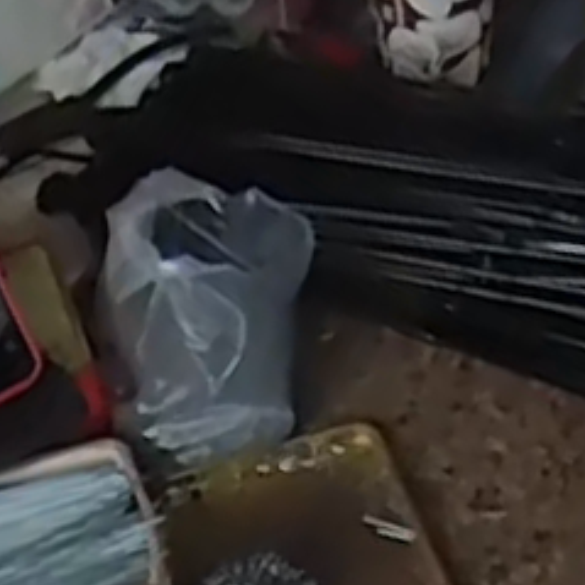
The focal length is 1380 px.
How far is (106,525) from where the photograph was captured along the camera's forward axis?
1.741ft

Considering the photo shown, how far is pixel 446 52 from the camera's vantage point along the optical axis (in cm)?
81.8

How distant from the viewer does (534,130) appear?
737 mm

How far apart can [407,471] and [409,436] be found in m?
0.020

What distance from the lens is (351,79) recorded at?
0.784m

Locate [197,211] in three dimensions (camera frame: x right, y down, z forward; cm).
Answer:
(-4.4, -3.7, 62.7)

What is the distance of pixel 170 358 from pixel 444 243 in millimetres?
142

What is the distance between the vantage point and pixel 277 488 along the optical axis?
57.1 centimetres

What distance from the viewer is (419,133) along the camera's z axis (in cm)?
77.5

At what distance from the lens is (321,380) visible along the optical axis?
63.0cm

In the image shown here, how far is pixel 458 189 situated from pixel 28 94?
0.920 feet

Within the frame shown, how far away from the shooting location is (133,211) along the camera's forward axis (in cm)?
59.8

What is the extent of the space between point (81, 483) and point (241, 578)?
76mm

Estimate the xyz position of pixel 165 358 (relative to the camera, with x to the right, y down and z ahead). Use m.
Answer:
(-0.051, 0.027, 0.555)

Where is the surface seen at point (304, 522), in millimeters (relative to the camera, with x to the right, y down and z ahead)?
(5, 93, 559)

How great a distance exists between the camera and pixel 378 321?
629 mm

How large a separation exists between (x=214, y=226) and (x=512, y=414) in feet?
0.517

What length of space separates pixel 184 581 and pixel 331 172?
0.690ft
